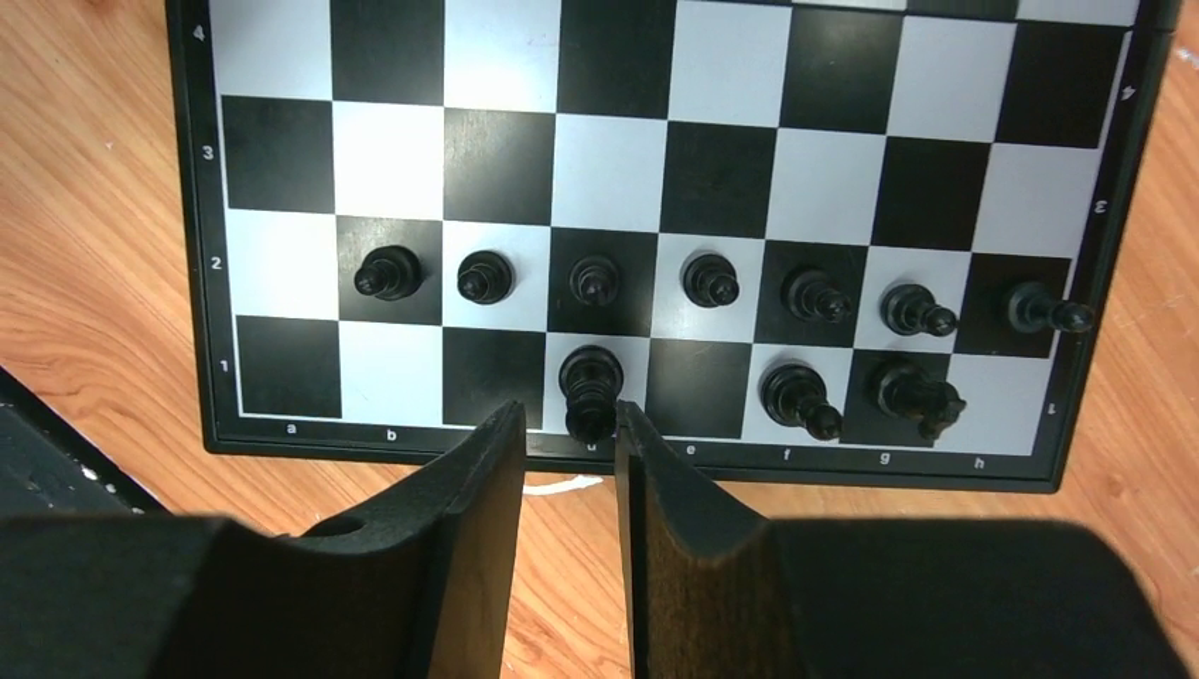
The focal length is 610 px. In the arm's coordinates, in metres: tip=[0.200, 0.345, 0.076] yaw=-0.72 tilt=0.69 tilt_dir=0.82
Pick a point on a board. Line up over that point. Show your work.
Board: pixel (888, 142)
Spot straight below the gripper: (572, 387)
Error right in the picture ≈ 0.091 m
Error up in the picture ≈ 0.069 m
Picture right, in the arm's axes = (cos(yaw), sin(yaw)) = (cos(-0.72), sin(-0.72)) = (0.752, -0.659)
Picture up, in the arm's axes = (-sin(yaw), cos(yaw)) = (0.659, 0.752)
Move = error right * picture right + error up * picture up = 0.091 * (0.752, -0.659) + 0.069 * (0.659, 0.752) = (0.114, -0.008) m
Goal = tip + move = (0.200, 0.345) + (0.114, -0.008) = (0.314, 0.337) m
Length of the move = sqrt(0.114^2 + (-0.008)^2) = 0.114 m
Lined up before moving (within 0.02 m)? 0.114 >= 0.02, so no
